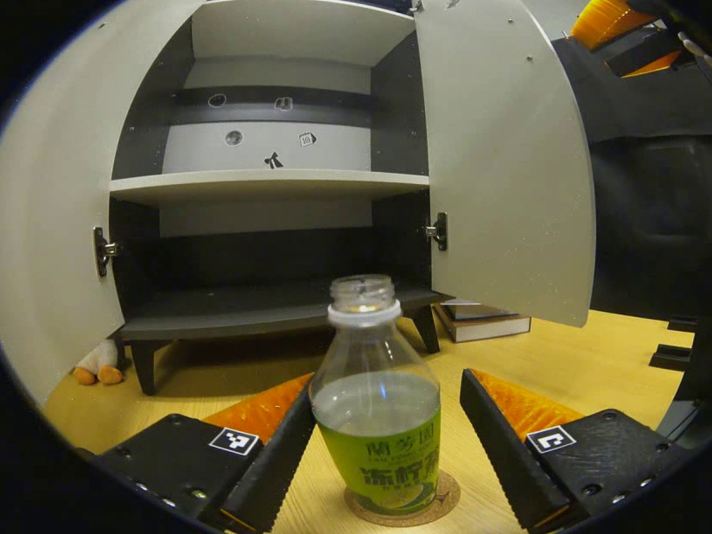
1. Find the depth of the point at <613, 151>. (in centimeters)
Roughly 68.2 centimeters
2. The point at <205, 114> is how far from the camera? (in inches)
Roughly 18.5 inches
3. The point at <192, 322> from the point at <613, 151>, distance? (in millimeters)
Roughly 1498 millimeters
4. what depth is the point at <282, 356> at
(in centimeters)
Roughly 47.6 centimeters
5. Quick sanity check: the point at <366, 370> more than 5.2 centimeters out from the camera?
Yes
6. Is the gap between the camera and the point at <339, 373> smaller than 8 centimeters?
No
